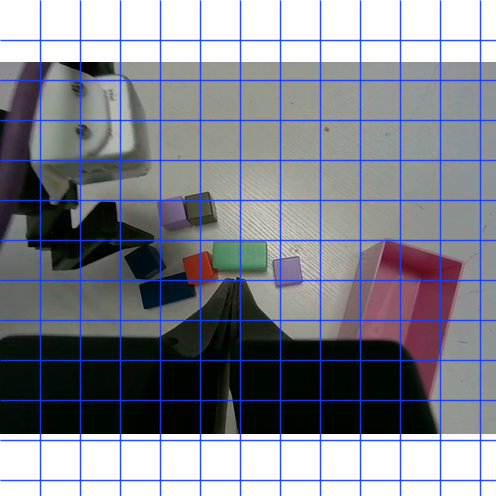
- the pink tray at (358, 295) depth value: 12.2in
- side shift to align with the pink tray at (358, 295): right by 4.7in
